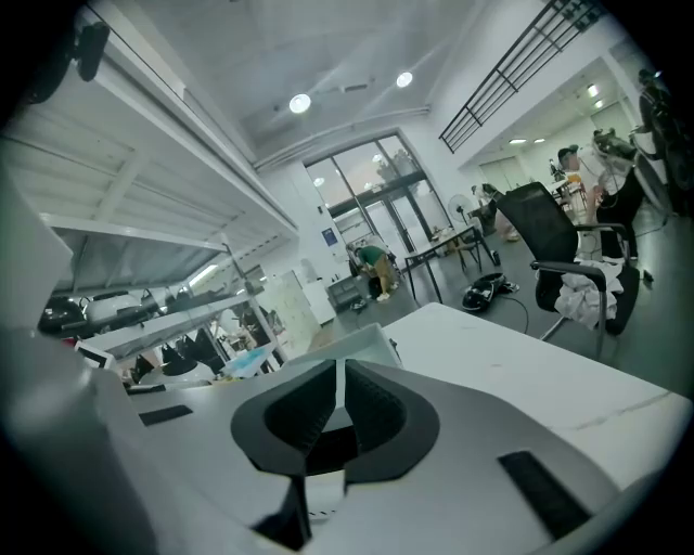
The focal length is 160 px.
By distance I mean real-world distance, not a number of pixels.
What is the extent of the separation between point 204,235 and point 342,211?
3.41 meters

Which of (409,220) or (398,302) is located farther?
(409,220)

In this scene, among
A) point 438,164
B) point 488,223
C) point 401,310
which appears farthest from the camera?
point 438,164

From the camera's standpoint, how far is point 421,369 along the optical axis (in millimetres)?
312

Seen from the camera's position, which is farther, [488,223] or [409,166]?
[409,166]

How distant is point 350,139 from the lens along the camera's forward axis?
4.14m

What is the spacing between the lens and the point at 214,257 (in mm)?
1145

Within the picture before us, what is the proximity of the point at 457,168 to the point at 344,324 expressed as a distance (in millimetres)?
5937

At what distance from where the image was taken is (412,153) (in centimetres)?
445.9

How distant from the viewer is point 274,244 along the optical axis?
4.24m

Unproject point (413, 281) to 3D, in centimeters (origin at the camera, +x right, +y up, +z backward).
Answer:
(149.7, -9.3, -342.8)

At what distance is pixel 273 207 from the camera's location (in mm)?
2871

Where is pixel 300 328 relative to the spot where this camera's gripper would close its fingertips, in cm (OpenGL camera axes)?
(-108.6, -123.7, -379.8)

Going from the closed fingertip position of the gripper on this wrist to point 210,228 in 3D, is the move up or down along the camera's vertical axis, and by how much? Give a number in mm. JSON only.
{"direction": "up", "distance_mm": 868}

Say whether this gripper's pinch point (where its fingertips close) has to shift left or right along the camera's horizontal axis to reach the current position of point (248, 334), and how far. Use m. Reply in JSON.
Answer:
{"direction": "left", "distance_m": 0.708}

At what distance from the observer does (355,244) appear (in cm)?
429.6

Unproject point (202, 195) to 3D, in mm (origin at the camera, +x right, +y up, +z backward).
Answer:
(-1777, 1016, -1539)

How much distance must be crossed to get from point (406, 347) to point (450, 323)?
14.5 cm

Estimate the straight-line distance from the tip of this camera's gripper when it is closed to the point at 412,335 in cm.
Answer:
41.7

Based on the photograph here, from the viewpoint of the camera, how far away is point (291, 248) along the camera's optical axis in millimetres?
4309

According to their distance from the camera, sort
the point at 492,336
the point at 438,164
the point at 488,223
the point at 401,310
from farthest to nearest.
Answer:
the point at 438,164 → the point at 488,223 → the point at 401,310 → the point at 492,336

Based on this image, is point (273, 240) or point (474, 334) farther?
point (273, 240)

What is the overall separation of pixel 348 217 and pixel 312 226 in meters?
1.04

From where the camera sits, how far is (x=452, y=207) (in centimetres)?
377.6

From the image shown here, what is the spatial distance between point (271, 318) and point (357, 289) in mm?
2303

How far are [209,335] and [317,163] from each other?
5.25m

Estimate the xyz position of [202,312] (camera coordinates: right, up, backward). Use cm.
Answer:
(-78.3, -19.6, -72.6)
